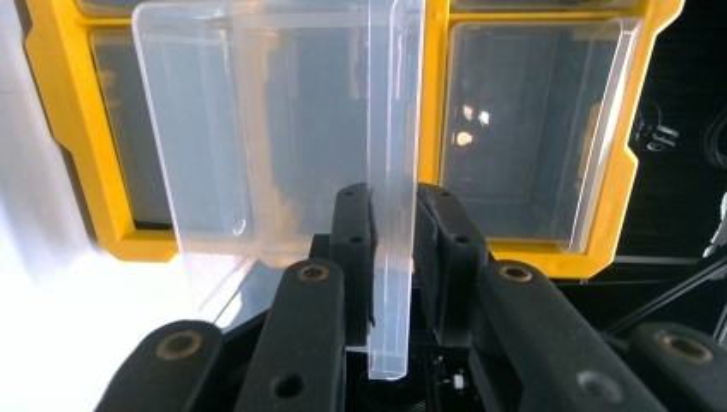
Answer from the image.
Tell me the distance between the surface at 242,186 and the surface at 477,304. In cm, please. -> It's about 14.1 centimeters.
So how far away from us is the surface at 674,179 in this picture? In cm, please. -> 162.7 centimeters from the camera.
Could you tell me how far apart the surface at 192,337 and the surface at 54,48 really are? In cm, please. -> Roughly 20.8 centimeters.
